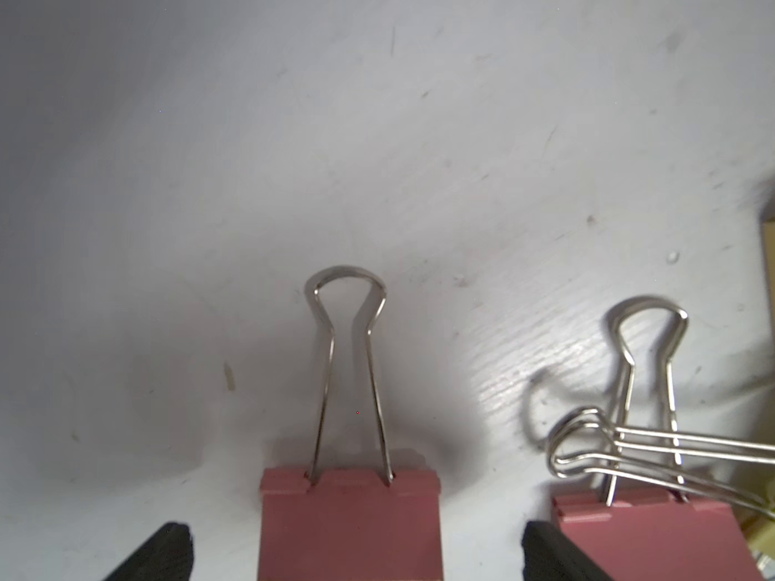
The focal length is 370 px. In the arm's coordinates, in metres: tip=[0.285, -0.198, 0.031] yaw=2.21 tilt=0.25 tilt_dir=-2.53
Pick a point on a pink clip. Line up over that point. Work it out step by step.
Pink clip: pixel (669, 546)
Spot straight below the gripper: (358, 511)
Error right in the picture: about 0.089 m
Error up in the picture: about -0.013 m
Picture right, in the arm's axes = (cos(yaw), sin(yaw)) = (cos(2.21), sin(2.21)) = (-0.597, 0.803)
Picture up, in the arm's axes = (-sin(yaw), cos(yaw)) = (-0.803, -0.597)
Move = error right * picture right + error up * picture up = 0.089 * (-0.597, 0.803) + (-0.013) * (-0.803, -0.597) = (-0.043, 0.079) m
Goal = tip + move = (0.285, -0.198) + (-0.043, 0.079) = (0.242, -0.119) m
Distance to move = sqrt((-0.043)^2 + 0.079^2) = 0.090 m
Lined up before moving (within 0.02 m)? 0.090 >= 0.02, so no
